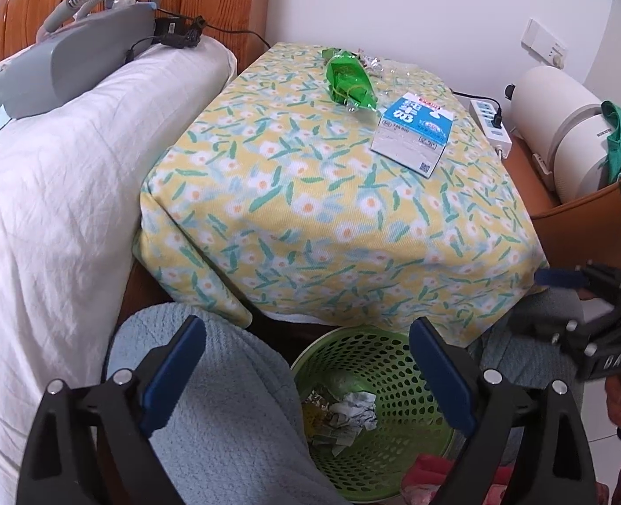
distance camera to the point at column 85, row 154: 14 centimeters
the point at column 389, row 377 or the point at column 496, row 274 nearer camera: The point at column 496, row 274
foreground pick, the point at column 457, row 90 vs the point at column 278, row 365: The point at column 278, row 365
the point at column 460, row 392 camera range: 6 centimeters
